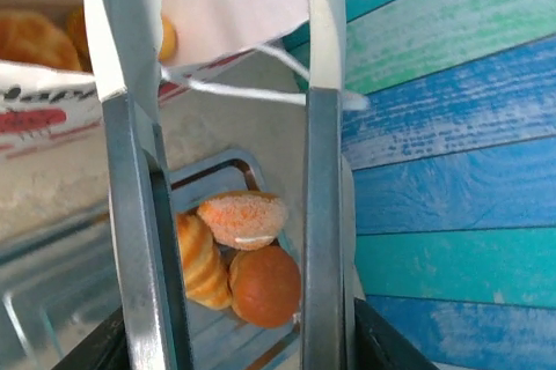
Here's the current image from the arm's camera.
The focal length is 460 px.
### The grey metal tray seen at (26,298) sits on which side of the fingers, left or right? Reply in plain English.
To center on the grey metal tray seen at (26,298), the arm must translate left.

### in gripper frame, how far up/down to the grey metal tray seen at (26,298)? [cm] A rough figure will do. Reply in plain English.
The TCP, moving up or down in the gripper frame to center on the grey metal tray seen at (26,298), needs to go 21 centimeters down.

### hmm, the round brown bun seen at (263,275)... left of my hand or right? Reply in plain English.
Measured against the claw, the round brown bun seen at (263,275) lies right.

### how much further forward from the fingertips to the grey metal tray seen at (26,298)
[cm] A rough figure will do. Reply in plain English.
Along where the gripper points, the separation between its tips and the grey metal tray seen at (26,298) is 23 centimeters.

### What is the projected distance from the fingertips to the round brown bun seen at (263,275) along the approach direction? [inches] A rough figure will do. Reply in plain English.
For the fingertips to be even with the round brown bun seen at (263,275), the arm must advance 13 inches.

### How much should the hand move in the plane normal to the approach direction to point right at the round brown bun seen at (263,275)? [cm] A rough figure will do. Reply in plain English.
In the end effector's frame, pointing the fingers straight at the round brown bun seen at (263,275) calls for a shift of 2 centimeters right and 26 centimeters down.

